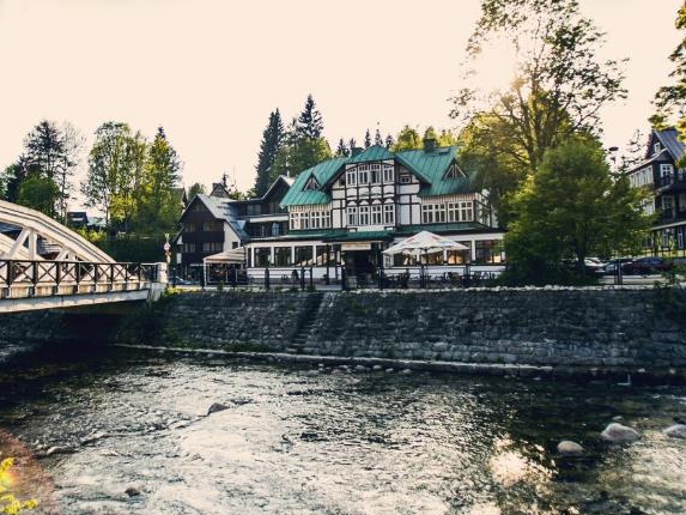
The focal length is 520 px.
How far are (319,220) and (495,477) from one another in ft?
119

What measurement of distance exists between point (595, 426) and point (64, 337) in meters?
26.7

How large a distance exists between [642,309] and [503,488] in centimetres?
1360

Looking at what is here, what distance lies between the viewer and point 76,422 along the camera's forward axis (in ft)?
43.5

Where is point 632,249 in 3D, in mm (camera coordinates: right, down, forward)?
(12843, -410, 24282)

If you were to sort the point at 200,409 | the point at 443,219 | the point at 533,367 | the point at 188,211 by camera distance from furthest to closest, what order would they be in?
the point at 188,211, the point at 443,219, the point at 533,367, the point at 200,409

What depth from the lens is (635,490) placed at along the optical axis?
928 cm

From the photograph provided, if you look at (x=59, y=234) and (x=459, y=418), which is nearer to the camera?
(x=459, y=418)

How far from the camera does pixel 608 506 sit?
8.71 metres

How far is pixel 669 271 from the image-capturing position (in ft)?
69.6

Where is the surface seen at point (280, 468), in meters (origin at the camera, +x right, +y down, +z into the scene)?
(-1.25, 4.09, 10.32)

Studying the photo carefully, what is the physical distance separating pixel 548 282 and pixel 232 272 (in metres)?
24.3

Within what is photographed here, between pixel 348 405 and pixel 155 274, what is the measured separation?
18.5 meters

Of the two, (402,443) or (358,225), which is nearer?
(402,443)

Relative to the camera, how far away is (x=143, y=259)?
51.6 m

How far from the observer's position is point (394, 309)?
23247 mm

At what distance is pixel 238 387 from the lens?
17.1 metres

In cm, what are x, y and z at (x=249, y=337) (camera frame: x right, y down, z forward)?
(-449, 373, 2461)

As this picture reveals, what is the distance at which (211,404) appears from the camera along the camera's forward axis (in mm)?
14912

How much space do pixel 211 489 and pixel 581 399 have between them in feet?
34.8

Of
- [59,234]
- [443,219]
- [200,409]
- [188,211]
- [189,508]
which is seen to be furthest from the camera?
[188,211]

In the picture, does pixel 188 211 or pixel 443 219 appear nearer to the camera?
pixel 443 219

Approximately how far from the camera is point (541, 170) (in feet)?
84.0
